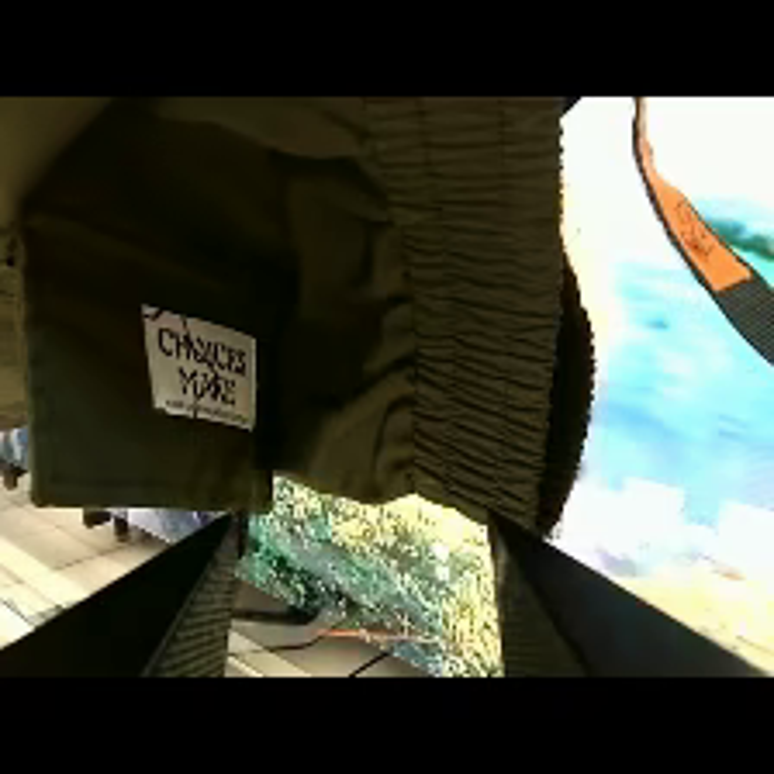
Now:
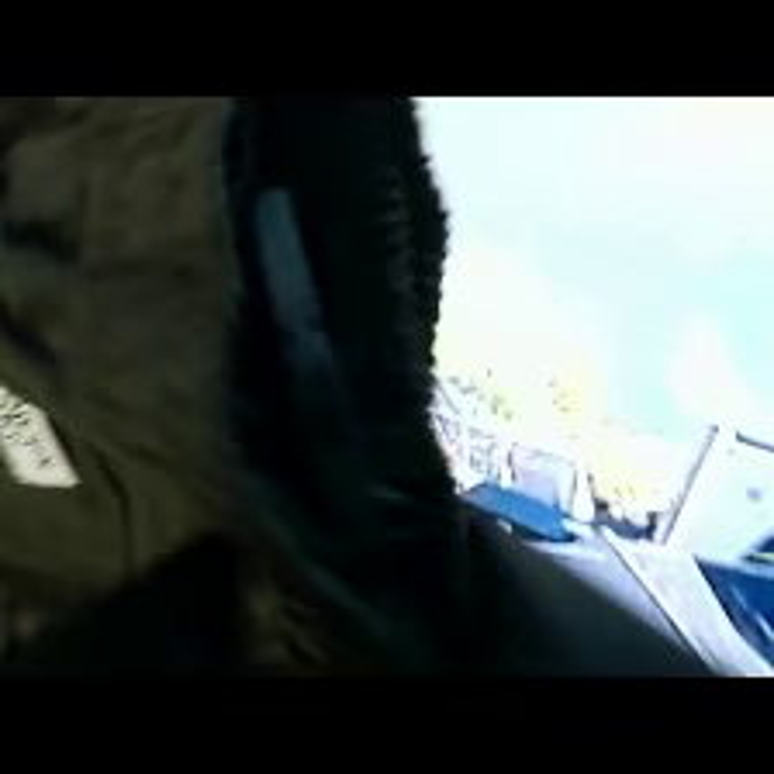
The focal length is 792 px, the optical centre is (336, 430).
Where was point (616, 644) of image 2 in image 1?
on the gripper
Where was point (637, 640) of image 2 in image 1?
on the gripper
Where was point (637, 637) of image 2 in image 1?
on the gripper
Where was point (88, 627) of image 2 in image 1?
on the gripper
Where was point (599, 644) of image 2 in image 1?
on the gripper
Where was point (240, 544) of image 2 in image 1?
on the gripper
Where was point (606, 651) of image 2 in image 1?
on the gripper
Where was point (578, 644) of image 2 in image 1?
on the gripper
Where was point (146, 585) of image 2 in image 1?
on the gripper
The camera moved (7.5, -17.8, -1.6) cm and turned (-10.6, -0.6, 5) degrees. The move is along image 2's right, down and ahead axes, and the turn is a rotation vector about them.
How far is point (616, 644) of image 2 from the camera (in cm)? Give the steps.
Match in image 1: it moves with the camera, so can't triangulate
Estimated depth ~ 10.8 cm
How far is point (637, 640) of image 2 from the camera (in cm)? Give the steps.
Match in image 1: it moves with the camera, so can't triangulate
Estimated depth ~ 11.0 cm
